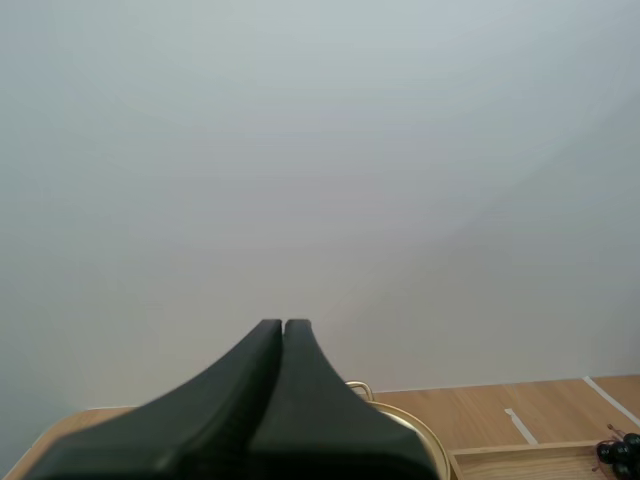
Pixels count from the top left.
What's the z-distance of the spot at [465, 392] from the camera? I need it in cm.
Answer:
61.7 cm
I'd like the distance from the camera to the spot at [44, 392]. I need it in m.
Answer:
0.573 m
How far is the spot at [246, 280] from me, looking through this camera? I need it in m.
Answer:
0.550 m
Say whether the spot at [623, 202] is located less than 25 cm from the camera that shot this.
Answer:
nope
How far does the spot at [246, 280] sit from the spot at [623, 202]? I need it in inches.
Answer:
22.3 in
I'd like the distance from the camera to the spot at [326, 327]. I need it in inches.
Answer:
22.9 in
